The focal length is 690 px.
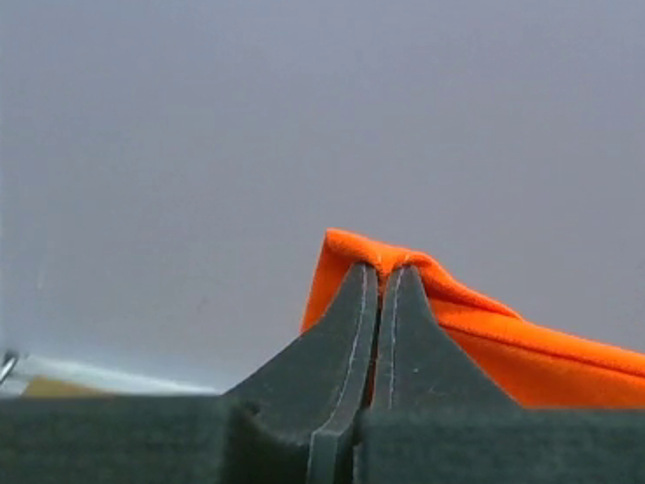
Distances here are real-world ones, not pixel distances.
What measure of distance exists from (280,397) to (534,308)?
2.307 feet

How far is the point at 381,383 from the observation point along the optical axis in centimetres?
8.5

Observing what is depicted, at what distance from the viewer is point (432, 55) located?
593mm

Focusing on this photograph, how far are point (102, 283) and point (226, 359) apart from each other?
0.163m

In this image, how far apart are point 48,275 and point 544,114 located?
0.553 m

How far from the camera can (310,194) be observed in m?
0.693

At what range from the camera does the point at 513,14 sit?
562 mm

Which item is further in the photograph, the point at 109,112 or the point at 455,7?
the point at 109,112

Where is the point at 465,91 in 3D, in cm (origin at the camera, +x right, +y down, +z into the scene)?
(13.1, -13.8, 60.9)

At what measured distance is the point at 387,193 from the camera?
26.78 inches

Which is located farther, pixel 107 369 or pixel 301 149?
pixel 107 369

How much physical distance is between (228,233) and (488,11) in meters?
0.346

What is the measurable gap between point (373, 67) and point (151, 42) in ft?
0.651

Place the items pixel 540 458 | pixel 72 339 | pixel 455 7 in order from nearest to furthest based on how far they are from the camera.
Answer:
pixel 540 458, pixel 455 7, pixel 72 339

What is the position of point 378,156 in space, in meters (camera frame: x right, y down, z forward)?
(0.055, -0.083, 0.658)

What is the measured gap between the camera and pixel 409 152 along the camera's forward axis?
0.652m

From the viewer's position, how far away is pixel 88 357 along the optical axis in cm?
85.6

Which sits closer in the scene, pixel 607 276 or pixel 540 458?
pixel 540 458

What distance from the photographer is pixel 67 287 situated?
797 mm

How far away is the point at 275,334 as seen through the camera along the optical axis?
0.803 m

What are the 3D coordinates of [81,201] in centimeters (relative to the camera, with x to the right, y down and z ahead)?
(-24.2, -4.2, 73.0)

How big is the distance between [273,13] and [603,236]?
1.293ft

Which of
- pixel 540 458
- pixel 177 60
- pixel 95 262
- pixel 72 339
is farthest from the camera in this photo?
pixel 72 339
